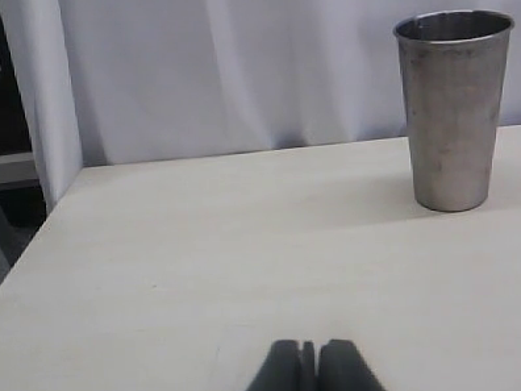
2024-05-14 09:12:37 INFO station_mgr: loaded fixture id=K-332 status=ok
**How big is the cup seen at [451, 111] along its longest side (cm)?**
My estimate is 15.9 cm.

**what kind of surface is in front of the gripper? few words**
a pale, flat tabletop

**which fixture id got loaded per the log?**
The loaded fixture id is K-332.

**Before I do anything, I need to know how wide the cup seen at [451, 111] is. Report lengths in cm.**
7.1 cm or so.

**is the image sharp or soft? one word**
Soft

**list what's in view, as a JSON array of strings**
["metal cup", "table", "curtain", "gripper fingers"]

